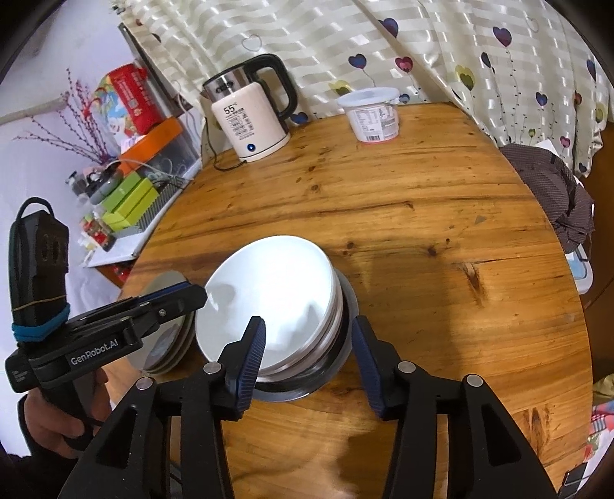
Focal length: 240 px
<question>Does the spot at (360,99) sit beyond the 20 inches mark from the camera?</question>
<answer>No</answer>
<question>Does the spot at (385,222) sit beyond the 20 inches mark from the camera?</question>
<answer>No</answer>
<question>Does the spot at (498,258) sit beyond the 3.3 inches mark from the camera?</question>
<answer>Yes</answer>
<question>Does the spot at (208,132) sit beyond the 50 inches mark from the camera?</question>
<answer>No</answer>
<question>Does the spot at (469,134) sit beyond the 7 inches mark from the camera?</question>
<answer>Yes</answer>
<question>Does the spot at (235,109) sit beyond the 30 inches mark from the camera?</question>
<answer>No</answer>
